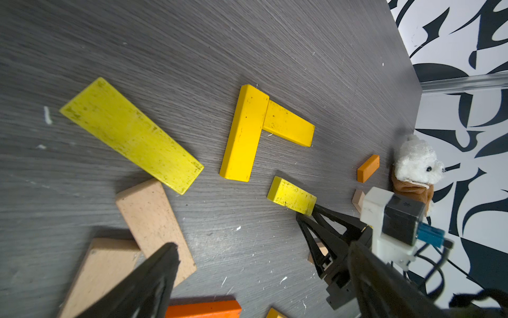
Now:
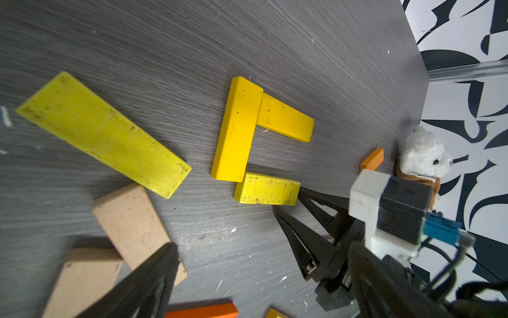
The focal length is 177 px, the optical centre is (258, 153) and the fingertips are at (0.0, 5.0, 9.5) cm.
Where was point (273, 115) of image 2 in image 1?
[277, 121]
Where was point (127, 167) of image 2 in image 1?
[149, 164]
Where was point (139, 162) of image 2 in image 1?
[159, 159]
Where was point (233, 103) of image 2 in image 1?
[242, 108]
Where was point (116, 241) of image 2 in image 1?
[135, 231]
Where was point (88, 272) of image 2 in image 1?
[110, 259]
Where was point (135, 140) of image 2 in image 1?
[156, 139]
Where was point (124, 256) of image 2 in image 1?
[141, 246]
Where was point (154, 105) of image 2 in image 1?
[172, 108]
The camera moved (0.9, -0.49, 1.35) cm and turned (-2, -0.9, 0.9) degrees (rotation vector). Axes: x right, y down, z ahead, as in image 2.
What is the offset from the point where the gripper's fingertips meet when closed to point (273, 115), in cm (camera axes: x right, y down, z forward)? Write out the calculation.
Same point in image 1: (277, 121)
Lens distortion: small
Corrected for the turn = (277, 121) rotated by (2, 0.9, -0.9) degrees = (279, 114)
Shift in x = 279 - 273 = 6 px, too small to triangulate
Depth ≈ 18.9 cm
Right of the camera ≈ 1.6 cm
Down from the camera ≈ -3.7 cm
Offset = (right, down, depth) - fingertips = (1.6, -3.7, 18.9) - (0.0, 5.0, 9.5) = (1.6, -8.7, 9.4) cm
Would the fingertips close on that exact spot? no
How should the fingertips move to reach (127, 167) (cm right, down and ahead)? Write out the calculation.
Same point in image 1: (149, 164)
Lens distortion: small
Corrected for the turn = (149, 164) rotated by (2, 0.9, -0.9) degrees = (153, 159)
Shift in x = 153 - 127 = 26 px
Pixels from centre = 153 - 258 = -105 px
Depth = (focal length * move right - pixels from centre * move ahead) / shift = (177 * 0.9 - (-105) * 1.35) / 26 = (159.3 - (-141.75)) / 26 = 301.05 / 26 = 11.6 cm
Right of the camera = (x - centre x) * depth / focal length = (127 - 258) * 11.6 / 177 = -8.6 cm
Down from the camera = (y - centre y) * depth / focal length = (167 - 153) * 11.6 / 177 = 0.9 cm
Offset = (right, down, depth) - fingertips = (-8.6, 0.9, 11.6) - (0.0, 5.0, 9.5) = (-8.6, -4.1, 2.1) cm
Would the fingertips close on that exact spot? no
